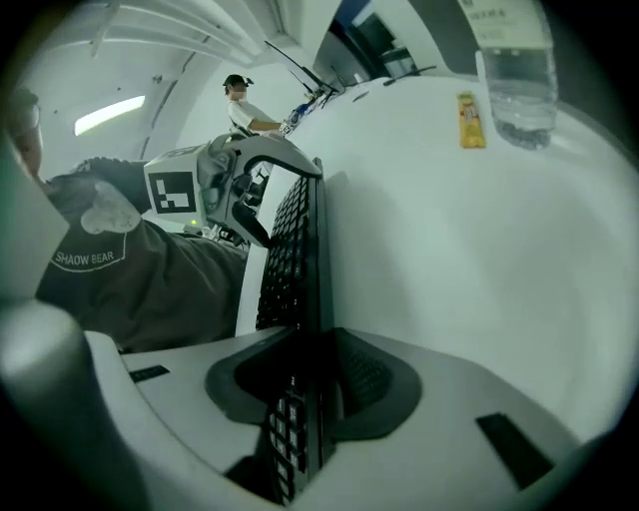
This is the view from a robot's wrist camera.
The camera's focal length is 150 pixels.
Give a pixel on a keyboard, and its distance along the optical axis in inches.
column 301, row 249, 5.9 inches
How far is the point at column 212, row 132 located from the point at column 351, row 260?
roughly 164.7 inches
